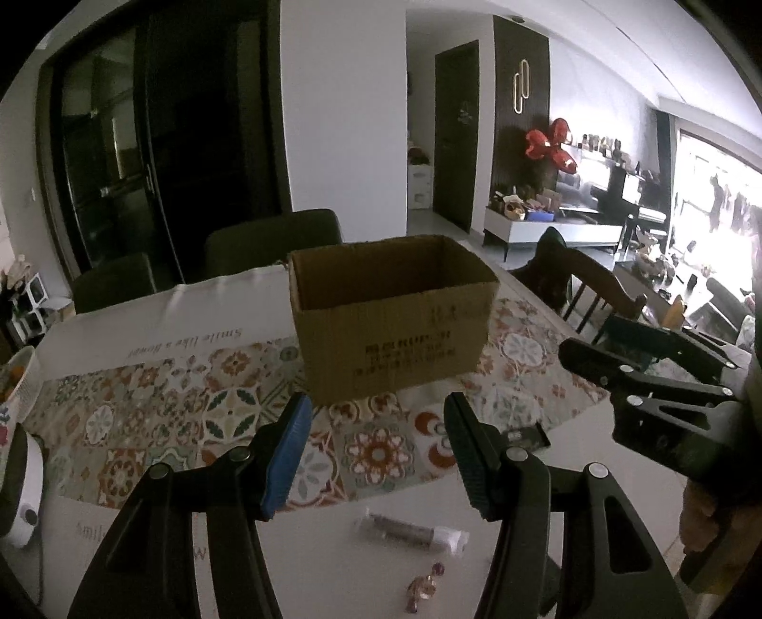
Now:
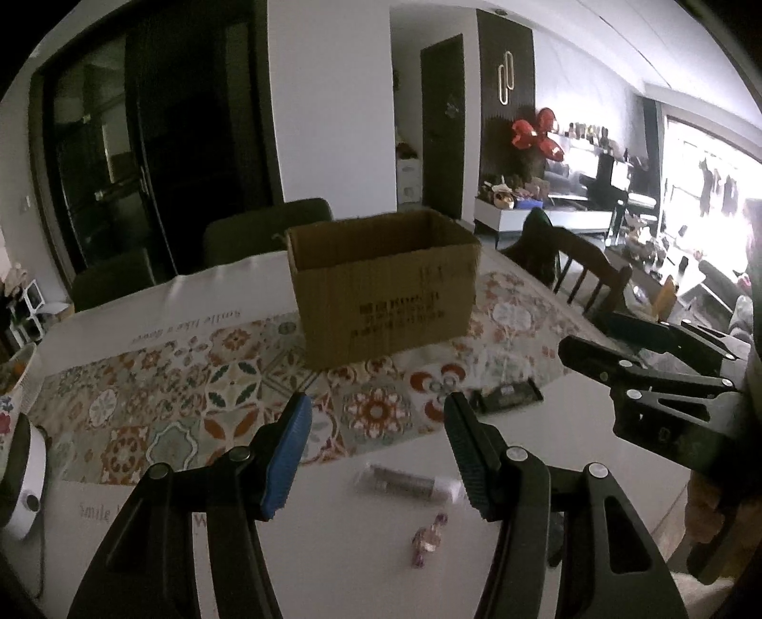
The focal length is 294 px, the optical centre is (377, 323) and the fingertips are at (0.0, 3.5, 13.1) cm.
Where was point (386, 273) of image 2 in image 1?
[394, 313]
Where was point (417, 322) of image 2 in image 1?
[425, 361]
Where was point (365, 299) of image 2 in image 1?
[371, 339]
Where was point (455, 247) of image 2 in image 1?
[469, 286]
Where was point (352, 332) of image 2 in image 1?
[356, 370]
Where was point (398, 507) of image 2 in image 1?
[396, 557]
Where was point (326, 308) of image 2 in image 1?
[330, 348]
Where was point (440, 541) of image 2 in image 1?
[436, 590]
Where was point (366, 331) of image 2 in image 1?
[371, 370]
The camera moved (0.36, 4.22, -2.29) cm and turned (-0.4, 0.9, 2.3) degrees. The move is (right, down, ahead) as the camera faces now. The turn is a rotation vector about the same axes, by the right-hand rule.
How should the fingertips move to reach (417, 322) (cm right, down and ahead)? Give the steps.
In image 1: (425, 361)
Lens distortion: small
Corrected for the turn = (425, 361) rotated by (0.4, -0.9, -2.3) degrees = (422, 357)
Shift in y = 357 − 322 = 35 px
Pixels from centre = 357 − 323 = 34 px
Depth = (focal length × move down − pixels from centre × move ahead) / shift = (294 × 4.22 − 34 × (-2.29)) / 35 = (1240.68 − (-77.86)) / 35 = 1318.54 / 35 = 37.7 cm
Right of the camera = (x − centre x) × depth / focal length = (417 − 377) × 37.7 / 294 = 5.1 cm
Down from the camera = (y − centre y) × depth / focal length = (322 − 323) × 37.7 / 294 = -0.1 cm
Offset = (right, down, depth) − fingertips = (5.1, -0.1, 37.7) − (0.0, 3.5, 13.1) = (5.1, -3.6, 24.6) cm
Between the fingers? no
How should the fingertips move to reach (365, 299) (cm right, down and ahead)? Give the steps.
In image 1: (371, 339)
Lens distortion: small
Corrected for the turn = (371, 339) rotated by (0.4, -0.9, -2.3) degrees = (367, 337)
Shift in y = 337 − 299 = 38 px
Pixels from centre = 337 − 323 = 14 px
Depth = (focal length × move down − pixels from centre × move ahead) / shift = (294 × 4.22 − 14 × (-2.29)) / 38 = (1240.68 − (-32.06)) / 38 = 1272.74 / 38 = 33.5 cm
Right of the camera = (x − centre x) × depth / focal length = (365 − 377) × 33.5 / 294 = -1.4 cm
Down from the camera = (y − centre y) × depth / focal length = (299 − 323) × 33.5 / 294 = -2.7 cm
Offset = (right, down, depth) − fingertips = (-1.4, -2.7, 33.5) − (0.0, 3.5, 13.1) = (-1.4, -6.2, 20.4) cm
Between the fingers? no
